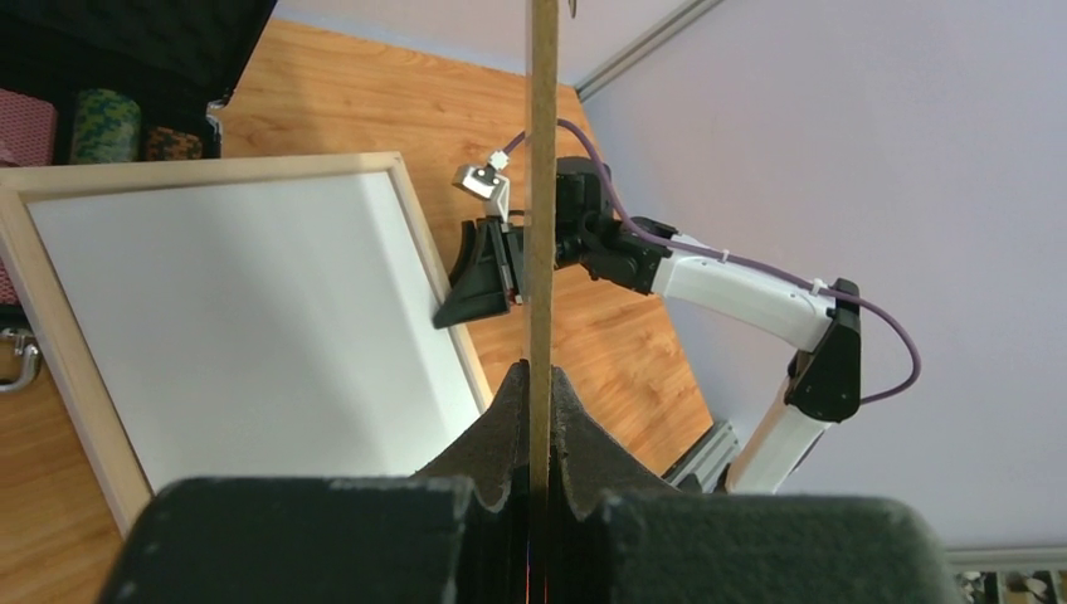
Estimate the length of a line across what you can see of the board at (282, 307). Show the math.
Actual size: about 33.2 cm
Edge pixels: (45, 354), (446, 276)
Size in pixels = sqrt((446 - 45)^2 + (354 - 276)^2) = 409 px
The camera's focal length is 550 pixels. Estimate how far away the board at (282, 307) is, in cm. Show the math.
Depth = focal length * actual size / size in pixels = 550 * 33.2 / 409 = 44.6 cm
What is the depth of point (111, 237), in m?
0.382
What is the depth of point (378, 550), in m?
0.031
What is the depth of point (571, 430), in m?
0.095
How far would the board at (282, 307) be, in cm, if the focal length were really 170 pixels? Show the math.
Depth = focal length * actual size / size in pixels = 170 * 33.2 / 409 = 13.8 cm
